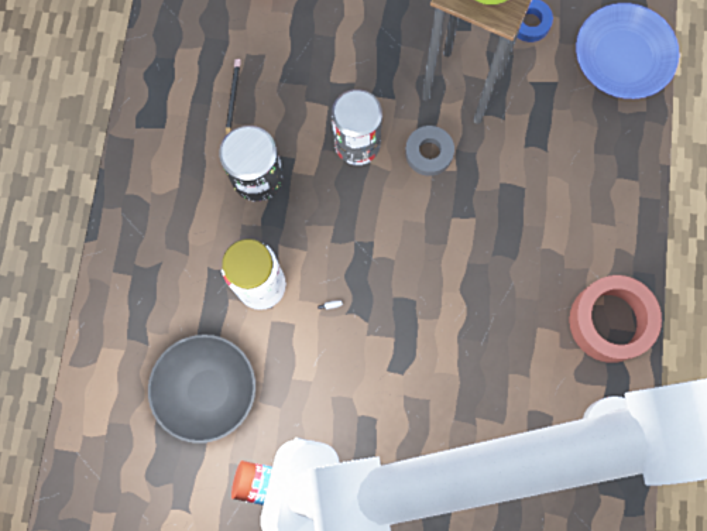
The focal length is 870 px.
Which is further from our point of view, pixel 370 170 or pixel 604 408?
pixel 370 170

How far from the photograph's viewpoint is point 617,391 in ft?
3.83

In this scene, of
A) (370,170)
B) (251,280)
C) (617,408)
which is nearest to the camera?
(251,280)

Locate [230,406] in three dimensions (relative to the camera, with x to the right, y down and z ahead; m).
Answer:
(-0.164, 0.187, 1.168)

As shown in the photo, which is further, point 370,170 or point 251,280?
point 370,170

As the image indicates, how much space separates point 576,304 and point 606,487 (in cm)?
24.5

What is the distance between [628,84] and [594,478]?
79.0 cm

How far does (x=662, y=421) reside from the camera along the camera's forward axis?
1.957 ft

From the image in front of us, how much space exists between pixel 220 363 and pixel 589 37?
2.331ft

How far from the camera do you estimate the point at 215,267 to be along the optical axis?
3.981 feet

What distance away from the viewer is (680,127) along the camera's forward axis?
2.08 m

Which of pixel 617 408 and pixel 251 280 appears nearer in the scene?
pixel 251 280

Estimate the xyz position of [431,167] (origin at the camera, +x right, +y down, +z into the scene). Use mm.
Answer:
(110, -139, 1220)

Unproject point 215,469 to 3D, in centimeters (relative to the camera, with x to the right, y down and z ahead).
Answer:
(-18.2, 26.9, 115.6)

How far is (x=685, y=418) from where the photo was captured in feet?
1.94

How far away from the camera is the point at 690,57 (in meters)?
2.12

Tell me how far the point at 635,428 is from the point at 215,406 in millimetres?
682

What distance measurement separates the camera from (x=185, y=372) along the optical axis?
3.861 ft

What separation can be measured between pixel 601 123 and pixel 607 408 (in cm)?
41.4

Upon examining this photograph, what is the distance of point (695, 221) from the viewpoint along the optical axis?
2029mm

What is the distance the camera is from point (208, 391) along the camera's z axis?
1174mm

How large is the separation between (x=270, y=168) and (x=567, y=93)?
460 mm

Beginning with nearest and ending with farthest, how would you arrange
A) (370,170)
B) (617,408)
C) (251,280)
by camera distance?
(251,280) → (617,408) → (370,170)
